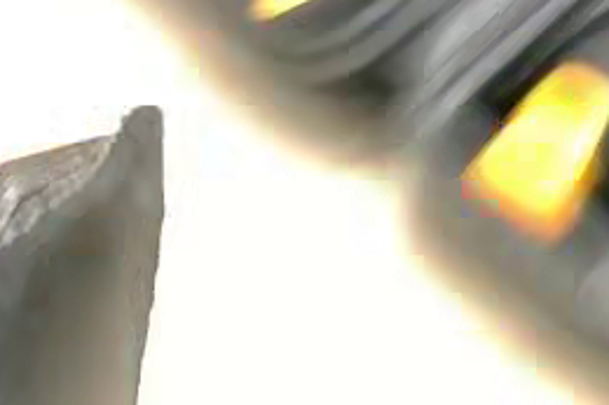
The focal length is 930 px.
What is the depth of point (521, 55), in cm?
16.1
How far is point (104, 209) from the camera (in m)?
0.075
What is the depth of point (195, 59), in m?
0.180
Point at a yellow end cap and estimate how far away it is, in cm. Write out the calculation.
Location: (535, 172)
Endpoints: (511, 115), (599, 177)
Apparent size = √((599 - 511)² + (177 - 115)²) = 108 px
Physical size ≈ 1.8 cm
Distance from the camera = focal length × physical size / apparent size = 930 × 1.8 / 108 = 15.5 cm
